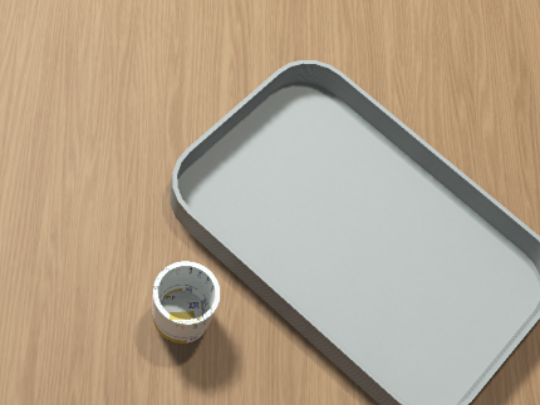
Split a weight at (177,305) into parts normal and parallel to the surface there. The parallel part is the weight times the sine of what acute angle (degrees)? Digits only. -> 0
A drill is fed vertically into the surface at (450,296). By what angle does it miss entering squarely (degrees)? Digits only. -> 0
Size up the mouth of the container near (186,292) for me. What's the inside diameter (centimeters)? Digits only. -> 4
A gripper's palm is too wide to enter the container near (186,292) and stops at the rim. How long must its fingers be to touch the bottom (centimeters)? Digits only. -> 5
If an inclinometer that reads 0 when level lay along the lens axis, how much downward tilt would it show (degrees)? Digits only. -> 62
